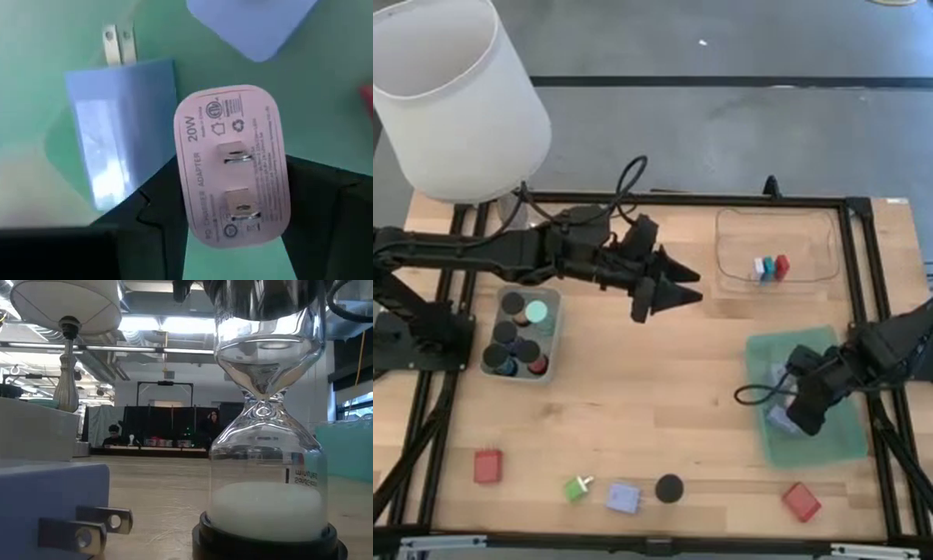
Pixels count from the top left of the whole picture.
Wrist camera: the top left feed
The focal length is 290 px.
[request] Tell me the actual length of the pink plug adapter near 231,164.
[reply] About 1.7 inches
[request] What's the camera depth reading for the pink plug adapter near 231,164?
[reply] About 3.2 inches
[request] Planning a pinch grasp: is the pink plug adapter near 231,164 narrower than the 0.5 inches finger gap?
[reply] No
